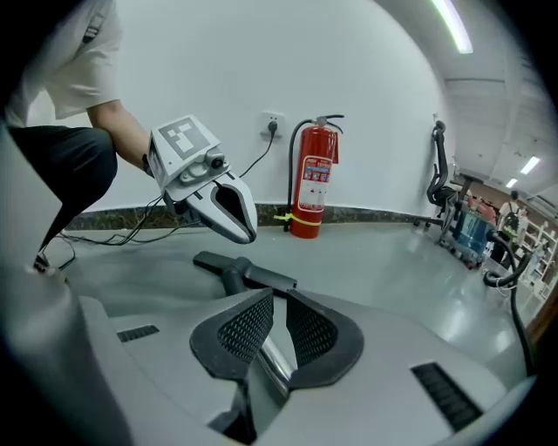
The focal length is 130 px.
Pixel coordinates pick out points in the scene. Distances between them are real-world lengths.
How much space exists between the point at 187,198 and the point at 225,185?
62 mm

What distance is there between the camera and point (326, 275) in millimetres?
342

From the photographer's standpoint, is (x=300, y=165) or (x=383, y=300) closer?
(x=383, y=300)

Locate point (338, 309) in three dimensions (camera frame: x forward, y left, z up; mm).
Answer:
(70, -37, -54)

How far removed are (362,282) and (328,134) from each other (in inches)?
19.05

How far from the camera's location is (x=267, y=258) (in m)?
0.39

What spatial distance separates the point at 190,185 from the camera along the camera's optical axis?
0.506ft

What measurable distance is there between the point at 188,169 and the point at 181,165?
2.1cm

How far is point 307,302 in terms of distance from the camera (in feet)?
0.27

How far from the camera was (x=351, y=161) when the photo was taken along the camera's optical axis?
1.978 ft

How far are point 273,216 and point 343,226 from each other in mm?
419

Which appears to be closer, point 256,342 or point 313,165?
point 256,342

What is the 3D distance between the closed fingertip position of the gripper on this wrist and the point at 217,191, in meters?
0.15

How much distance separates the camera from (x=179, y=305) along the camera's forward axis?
0.647ft

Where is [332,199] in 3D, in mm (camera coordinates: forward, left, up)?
(660, -276, 125)

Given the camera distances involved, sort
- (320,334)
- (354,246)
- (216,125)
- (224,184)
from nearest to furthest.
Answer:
(320,334)
(224,184)
(216,125)
(354,246)

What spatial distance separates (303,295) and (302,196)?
1.378 ft

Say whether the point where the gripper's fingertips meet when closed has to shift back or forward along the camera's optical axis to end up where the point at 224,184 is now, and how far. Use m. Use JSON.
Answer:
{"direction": "forward", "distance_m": 0.086}

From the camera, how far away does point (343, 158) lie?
582mm

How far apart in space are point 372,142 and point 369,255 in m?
0.64

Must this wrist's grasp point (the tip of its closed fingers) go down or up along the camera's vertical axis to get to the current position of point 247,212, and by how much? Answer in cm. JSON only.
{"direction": "up", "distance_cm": 6.9}

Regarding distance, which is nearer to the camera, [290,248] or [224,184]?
[224,184]

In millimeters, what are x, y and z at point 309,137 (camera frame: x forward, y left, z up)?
(399, -99, 298)

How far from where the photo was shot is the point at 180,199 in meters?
0.14

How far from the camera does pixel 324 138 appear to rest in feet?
1.28

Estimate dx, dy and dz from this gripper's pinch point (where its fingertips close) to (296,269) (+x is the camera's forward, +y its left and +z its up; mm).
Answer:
(248, -51, -76)

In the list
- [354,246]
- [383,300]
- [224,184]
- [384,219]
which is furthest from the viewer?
[384,219]
